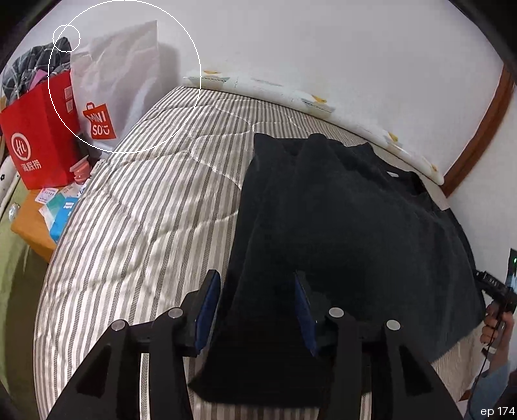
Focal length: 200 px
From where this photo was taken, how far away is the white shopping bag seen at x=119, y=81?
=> 9.1 in
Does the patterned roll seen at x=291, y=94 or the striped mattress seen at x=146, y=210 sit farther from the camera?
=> The patterned roll
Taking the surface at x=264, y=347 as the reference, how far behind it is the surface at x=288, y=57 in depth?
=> 7.6 in
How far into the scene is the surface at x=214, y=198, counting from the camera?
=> 7.2 in
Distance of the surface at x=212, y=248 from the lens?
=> 6.0 in
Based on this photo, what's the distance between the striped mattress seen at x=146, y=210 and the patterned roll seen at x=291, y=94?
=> 14.2 in
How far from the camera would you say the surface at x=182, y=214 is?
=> 6.4 in
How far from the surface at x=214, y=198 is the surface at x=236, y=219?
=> 1.2 in
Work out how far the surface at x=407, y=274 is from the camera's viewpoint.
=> 6.6 in
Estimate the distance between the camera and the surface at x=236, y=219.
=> 6.9 in
